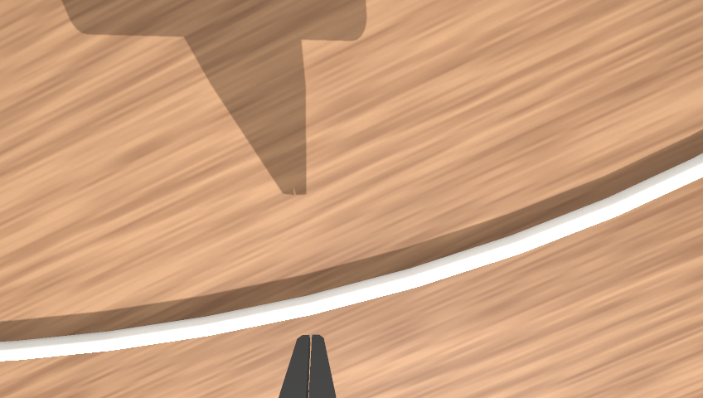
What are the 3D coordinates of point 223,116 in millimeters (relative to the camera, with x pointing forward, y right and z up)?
(157, -39, 25)

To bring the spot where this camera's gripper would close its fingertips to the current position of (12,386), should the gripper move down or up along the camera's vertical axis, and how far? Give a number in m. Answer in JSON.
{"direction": "down", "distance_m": 0.026}

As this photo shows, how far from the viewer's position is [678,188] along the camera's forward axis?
15.8 cm

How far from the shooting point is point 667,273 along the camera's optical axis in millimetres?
163

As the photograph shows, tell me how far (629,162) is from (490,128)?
4.4 cm

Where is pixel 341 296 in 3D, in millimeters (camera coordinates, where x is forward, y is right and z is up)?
(159, -3, -30)

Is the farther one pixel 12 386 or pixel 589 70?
pixel 12 386

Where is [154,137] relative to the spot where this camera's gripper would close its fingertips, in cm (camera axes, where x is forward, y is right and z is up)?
(1.9, -5.0, 5.7)

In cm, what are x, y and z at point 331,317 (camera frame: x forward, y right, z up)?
(16.7, -0.7, -3.9)

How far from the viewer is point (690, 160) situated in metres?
0.154

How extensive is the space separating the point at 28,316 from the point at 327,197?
0.348 ft

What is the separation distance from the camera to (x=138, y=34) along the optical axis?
153mm

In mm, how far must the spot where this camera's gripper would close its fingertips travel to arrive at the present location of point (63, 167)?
95

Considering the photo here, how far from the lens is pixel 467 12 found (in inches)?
5.93

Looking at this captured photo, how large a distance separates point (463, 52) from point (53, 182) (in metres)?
0.132

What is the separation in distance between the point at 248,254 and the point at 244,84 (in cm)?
5.3

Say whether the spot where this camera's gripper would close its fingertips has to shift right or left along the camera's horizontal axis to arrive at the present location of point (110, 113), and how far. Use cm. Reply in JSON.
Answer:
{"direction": "left", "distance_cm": 6.3}

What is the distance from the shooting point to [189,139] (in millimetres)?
158

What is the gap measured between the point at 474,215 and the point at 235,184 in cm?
7.5

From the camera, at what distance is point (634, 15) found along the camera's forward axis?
0.150 m

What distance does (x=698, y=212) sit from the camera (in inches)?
6.27

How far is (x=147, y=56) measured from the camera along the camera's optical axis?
0.154 metres
